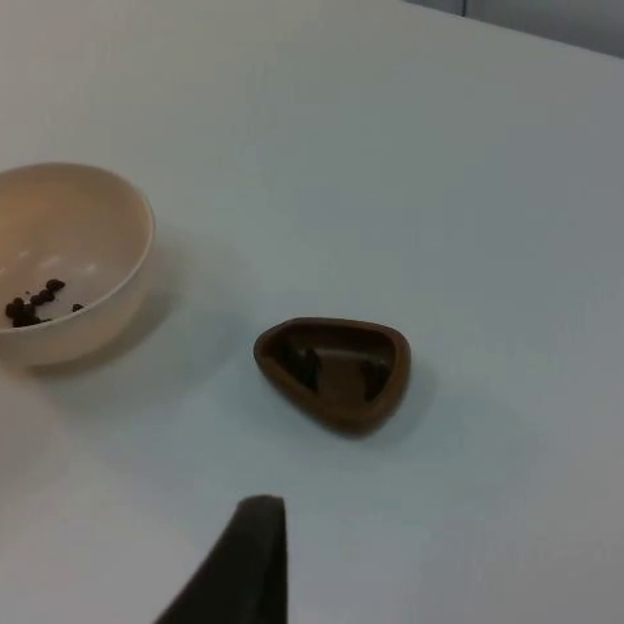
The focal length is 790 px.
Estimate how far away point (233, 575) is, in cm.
9.2
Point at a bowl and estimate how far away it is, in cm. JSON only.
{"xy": [34, 229], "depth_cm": 53.4}
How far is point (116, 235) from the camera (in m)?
0.528
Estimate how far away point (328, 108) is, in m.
0.669
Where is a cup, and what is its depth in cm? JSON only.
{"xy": [337, 414], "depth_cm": 43.9}
